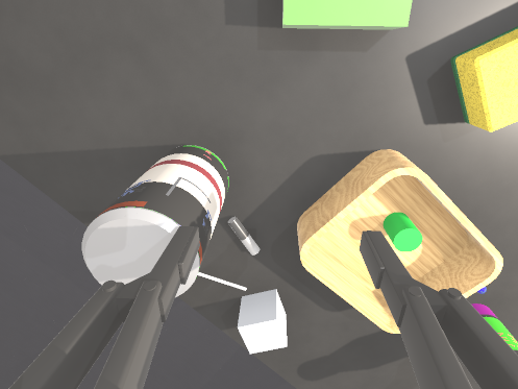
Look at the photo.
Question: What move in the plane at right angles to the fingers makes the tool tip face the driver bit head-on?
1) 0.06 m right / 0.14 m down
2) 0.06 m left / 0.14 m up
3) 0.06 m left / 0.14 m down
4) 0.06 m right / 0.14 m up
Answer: 3

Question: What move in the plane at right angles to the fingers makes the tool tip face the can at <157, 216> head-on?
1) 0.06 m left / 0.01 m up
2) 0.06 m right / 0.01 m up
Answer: 1

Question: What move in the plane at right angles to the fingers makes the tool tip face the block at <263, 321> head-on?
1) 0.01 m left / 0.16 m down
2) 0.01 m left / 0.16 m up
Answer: 1

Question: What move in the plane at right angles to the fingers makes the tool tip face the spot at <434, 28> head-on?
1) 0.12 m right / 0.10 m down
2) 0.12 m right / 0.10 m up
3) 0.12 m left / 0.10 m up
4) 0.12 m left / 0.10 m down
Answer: 2

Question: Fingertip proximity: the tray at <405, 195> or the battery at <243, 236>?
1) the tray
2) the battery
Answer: 2

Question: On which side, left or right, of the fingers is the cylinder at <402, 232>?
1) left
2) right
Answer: 2

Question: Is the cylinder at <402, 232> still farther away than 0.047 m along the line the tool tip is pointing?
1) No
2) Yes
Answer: 2

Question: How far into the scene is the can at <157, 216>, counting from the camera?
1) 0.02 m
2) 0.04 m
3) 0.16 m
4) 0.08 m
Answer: 3

